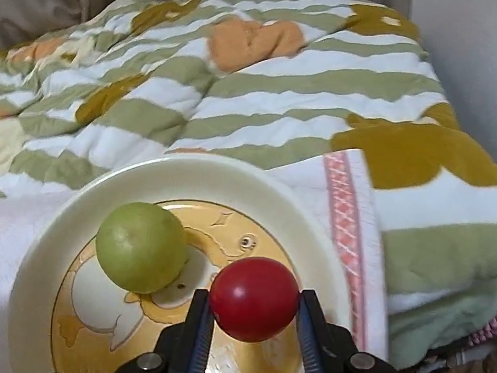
How wide is the red tomato located at (255,296), so I know how far to open the claw? I need it in millimetres. Roughly is fine. Answer in a sentence.
Answer: A grasp on the red tomato located at (255,296) requires a jaw opening of about 30 millimetres.
Estimate the distance between the camera and the red tomato located at (255,296). I need it in millimetres. Roughly is fine. Answer in a sentence.
Answer: From the look of it, the red tomato located at (255,296) is 103 millimetres from the camera.
